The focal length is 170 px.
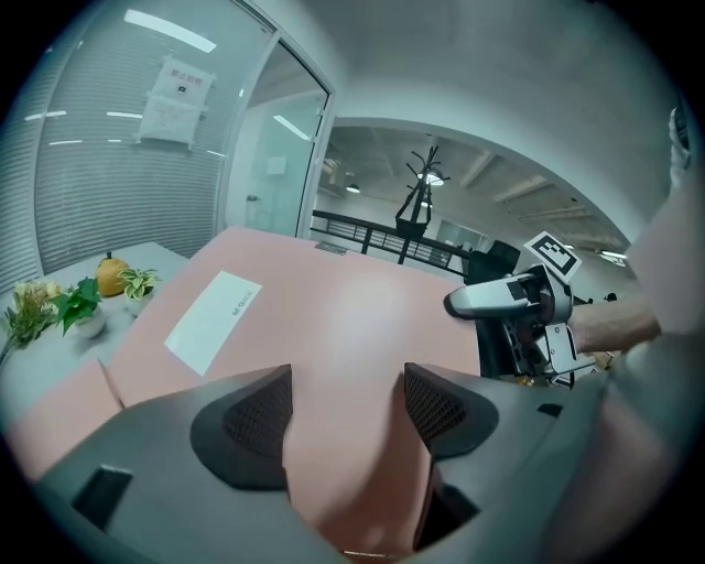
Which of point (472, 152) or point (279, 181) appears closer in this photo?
point (279, 181)

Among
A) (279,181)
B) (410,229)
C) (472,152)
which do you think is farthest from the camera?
(472,152)

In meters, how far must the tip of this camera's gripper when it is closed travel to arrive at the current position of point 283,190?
2.13

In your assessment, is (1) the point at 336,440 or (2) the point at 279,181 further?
(2) the point at 279,181

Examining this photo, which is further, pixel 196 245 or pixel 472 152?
pixel 472 152

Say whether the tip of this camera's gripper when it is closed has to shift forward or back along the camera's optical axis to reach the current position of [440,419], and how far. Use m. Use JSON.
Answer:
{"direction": "back", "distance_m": 0.055}

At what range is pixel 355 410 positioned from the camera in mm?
79

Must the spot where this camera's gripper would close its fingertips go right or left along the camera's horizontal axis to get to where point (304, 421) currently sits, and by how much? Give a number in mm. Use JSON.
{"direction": "left", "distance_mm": 32}

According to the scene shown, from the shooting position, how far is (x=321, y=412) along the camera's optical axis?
0.08 metres

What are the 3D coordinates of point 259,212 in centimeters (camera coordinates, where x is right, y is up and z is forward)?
(-116.7, 94.9, 189.6)

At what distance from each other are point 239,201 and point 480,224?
5188 millimetres

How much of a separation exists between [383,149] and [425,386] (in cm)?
459.0

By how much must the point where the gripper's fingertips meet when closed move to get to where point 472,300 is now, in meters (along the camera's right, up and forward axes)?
(0.101, 0.040, 0.019)

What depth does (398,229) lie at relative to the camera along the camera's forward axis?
133.5cm

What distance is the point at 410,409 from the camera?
7.9 centimetres

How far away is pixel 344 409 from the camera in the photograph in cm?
7.9

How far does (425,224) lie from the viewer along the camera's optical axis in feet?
3.99

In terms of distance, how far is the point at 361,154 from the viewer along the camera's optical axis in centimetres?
355.1

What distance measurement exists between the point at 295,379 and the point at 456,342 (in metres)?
0.12

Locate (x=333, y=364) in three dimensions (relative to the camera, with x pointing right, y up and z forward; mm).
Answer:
(-11, -51, 101)

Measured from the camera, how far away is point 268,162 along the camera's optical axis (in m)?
1.66

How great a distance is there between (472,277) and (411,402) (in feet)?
4.82

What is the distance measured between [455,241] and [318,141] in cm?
428.2

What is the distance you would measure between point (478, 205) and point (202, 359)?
16.931 feet

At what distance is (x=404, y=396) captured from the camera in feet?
0.28

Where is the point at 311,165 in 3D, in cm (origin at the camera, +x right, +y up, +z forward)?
(-42.0, 130.2, 155.8)

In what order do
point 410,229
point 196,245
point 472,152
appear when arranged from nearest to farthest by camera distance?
point 196,245 < point 410,229 < point 472,152
